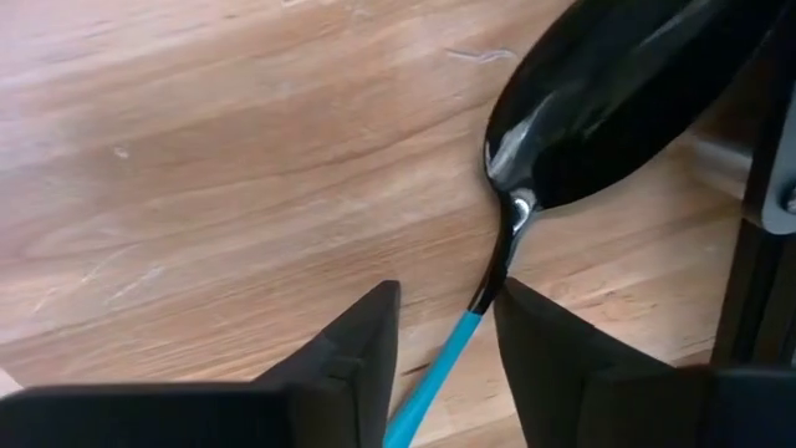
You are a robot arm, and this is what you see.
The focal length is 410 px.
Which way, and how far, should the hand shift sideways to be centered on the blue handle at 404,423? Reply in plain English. Centering the tool tip on the blue handle at 404,423 calls for a sideways translation of 11 millimeters left.
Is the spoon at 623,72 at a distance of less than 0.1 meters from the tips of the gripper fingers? yes
